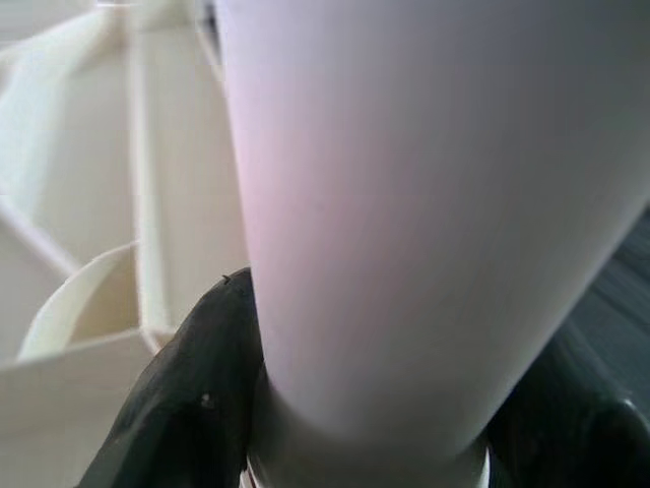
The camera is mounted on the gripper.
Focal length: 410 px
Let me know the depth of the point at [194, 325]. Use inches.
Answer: It's 2.5 inches away.
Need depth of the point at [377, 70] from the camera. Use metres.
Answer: Approximately 0.045 metres.
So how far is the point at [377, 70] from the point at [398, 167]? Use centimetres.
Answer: It's about 1.1 centimetres.
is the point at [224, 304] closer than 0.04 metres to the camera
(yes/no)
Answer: No.
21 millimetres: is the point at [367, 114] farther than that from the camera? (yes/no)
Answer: Yes.
